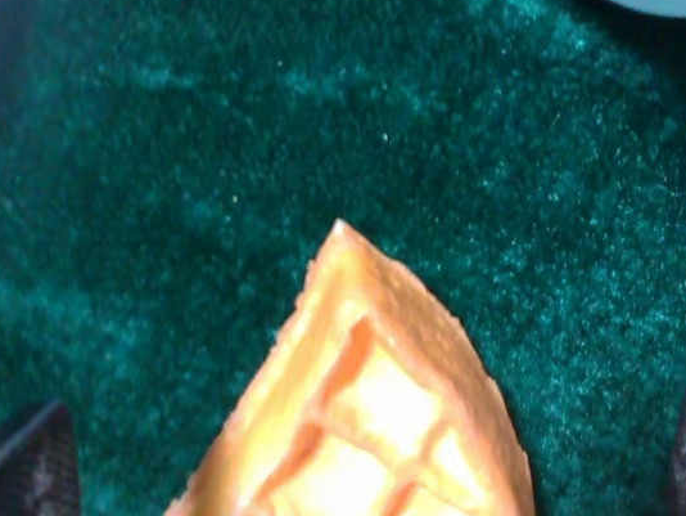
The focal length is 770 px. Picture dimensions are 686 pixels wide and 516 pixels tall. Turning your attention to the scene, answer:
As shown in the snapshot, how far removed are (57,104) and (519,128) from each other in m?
0.099

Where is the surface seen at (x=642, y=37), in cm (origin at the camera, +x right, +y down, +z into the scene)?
(6.3, -4.6, 16.5)

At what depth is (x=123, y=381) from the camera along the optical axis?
17.7cm

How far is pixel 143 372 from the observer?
17.7cm

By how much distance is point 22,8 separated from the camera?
0.533ft

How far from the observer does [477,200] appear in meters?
0.171

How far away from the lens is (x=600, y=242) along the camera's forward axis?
0.173 metres

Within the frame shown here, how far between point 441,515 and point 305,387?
3.5 cm

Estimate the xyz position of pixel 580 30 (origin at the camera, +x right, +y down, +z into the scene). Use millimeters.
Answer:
(50, -48, 165)

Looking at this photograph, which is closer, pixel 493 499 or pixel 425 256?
pixel 493 499

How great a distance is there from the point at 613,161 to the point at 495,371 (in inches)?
2.10

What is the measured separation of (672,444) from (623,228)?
0.052 metres

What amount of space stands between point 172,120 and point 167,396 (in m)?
0.062

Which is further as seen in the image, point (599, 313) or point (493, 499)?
point (599, 313)

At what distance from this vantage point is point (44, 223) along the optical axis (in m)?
0.170

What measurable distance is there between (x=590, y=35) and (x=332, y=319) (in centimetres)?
8.3

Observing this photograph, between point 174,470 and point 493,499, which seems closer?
point 493,499

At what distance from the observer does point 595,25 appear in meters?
0.165

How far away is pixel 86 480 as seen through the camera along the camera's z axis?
181mm

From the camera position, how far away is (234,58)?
0.165m

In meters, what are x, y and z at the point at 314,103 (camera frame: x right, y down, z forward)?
(-0.006, -0.033, 0.167)
